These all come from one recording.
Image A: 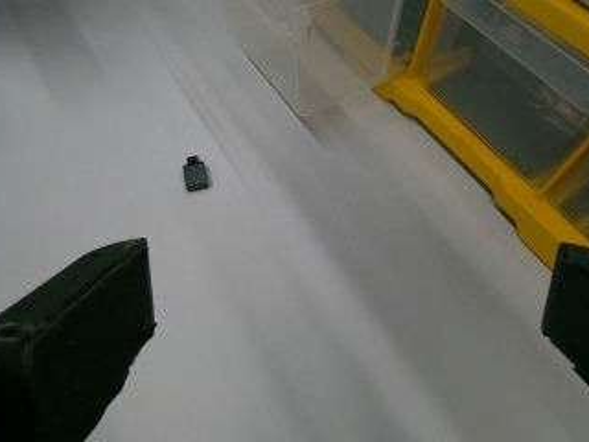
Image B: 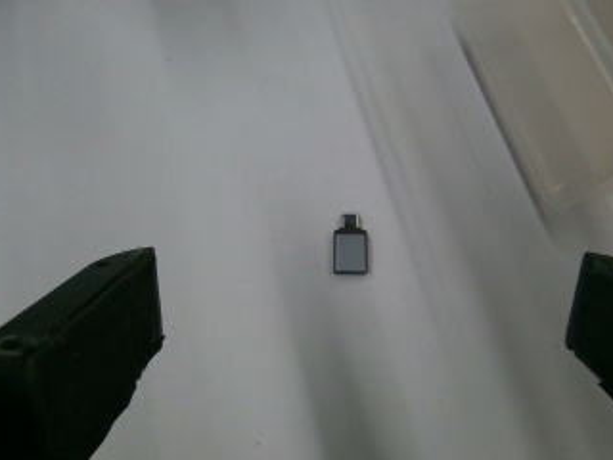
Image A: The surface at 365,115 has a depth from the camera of three hundred four millimetres.
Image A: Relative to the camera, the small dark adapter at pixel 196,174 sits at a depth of two hundred sixty-eight millimetres.
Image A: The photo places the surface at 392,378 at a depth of two hundred nine millimetres.
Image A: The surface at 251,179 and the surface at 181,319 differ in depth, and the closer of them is the surface at 181,319.
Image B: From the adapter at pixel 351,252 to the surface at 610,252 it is one hundred sixteen millimetres.
